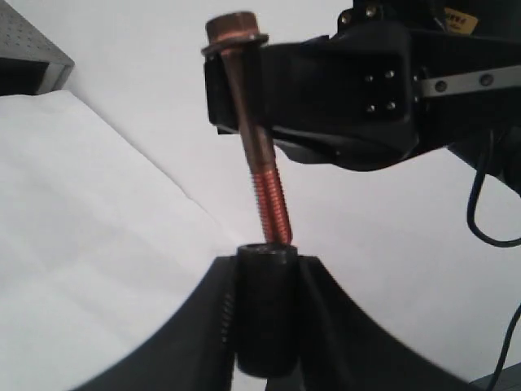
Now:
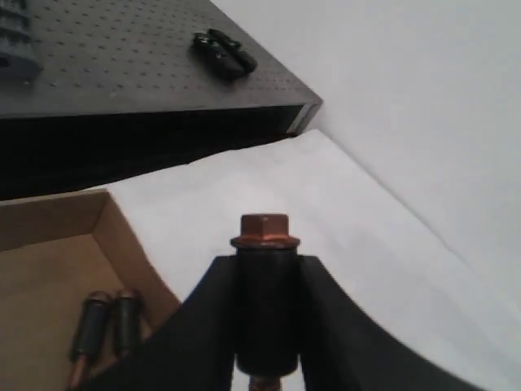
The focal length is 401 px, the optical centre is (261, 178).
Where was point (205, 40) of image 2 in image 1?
out of view
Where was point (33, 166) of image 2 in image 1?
out of view
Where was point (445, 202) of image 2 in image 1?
[185, 155]
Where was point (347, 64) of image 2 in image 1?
[91, 28]
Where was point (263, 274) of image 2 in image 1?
moved
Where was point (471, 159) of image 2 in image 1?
[199, 115]
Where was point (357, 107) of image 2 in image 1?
[105, 70]
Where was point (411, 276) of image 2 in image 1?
[135, 213]
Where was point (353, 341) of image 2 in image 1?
on the gripper
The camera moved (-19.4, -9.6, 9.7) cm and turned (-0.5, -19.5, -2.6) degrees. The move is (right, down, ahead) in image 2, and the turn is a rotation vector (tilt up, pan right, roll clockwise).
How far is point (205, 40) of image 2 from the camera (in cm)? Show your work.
In image 1: out of view, so can't triangulate
Depth by eye ≈ 63.1 cm
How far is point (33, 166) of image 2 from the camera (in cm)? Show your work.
In image 1: out of view, so can't triangulate
Depth by eye ≈ 37.8 cm
